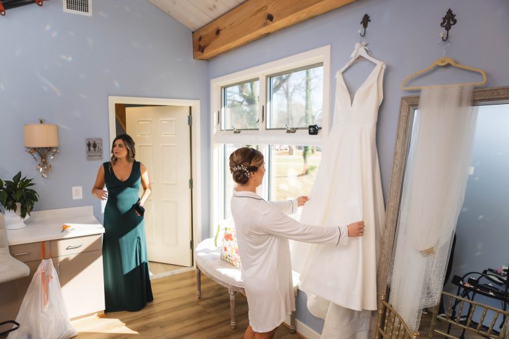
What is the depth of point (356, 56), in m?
2.102
